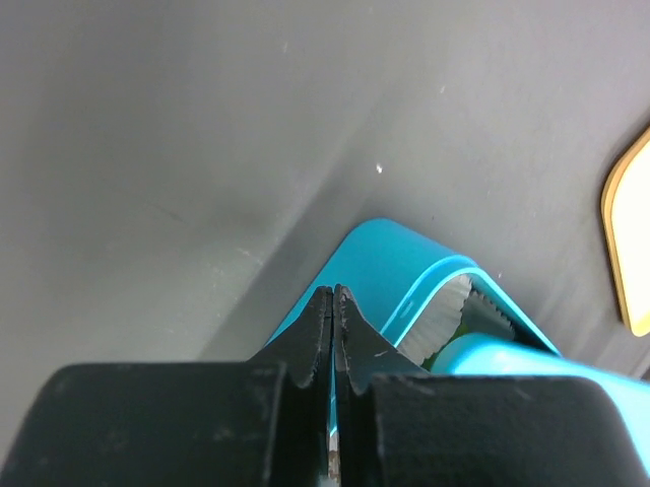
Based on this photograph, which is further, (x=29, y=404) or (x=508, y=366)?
(x=508, y=366)

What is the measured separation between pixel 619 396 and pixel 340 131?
0.213 m

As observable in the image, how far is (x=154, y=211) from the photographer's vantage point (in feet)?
0.472

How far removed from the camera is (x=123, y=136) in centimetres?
13.1

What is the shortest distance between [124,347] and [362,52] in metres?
0.153

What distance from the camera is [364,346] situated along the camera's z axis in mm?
88

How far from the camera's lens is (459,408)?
0.032m

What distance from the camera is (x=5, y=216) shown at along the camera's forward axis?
12.3 centimetres

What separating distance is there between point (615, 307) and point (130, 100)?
42.3 centimetres

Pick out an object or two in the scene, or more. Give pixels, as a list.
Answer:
- tray [635, 244]

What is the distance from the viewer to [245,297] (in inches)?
6.84

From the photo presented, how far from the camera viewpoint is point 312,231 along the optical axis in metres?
0.179

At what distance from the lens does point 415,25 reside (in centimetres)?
17.0

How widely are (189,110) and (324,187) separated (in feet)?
0.208

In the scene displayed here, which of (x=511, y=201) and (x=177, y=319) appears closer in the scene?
(x=177, y=319)

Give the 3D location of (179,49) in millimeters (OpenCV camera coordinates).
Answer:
(-50, -65, 131)

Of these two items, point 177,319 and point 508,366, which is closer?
point 177,319

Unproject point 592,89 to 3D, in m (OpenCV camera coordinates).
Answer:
(0.161, -0.095, 0.240)
